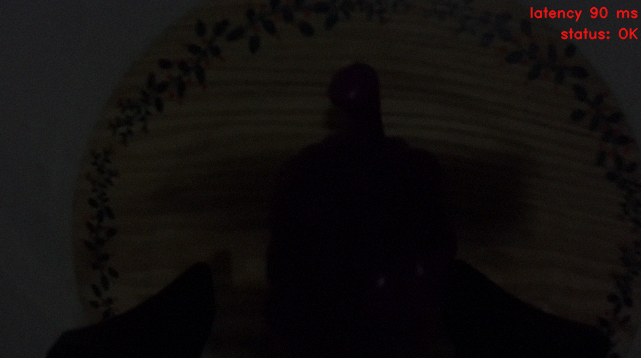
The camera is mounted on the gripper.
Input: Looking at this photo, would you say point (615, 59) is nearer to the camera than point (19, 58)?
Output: yes
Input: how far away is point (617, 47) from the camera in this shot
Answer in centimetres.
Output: 12.1 cm
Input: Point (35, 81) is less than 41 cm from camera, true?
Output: yes
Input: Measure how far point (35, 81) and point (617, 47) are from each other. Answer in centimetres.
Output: 33.3 cm
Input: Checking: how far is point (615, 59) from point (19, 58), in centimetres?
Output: 35.0 cm
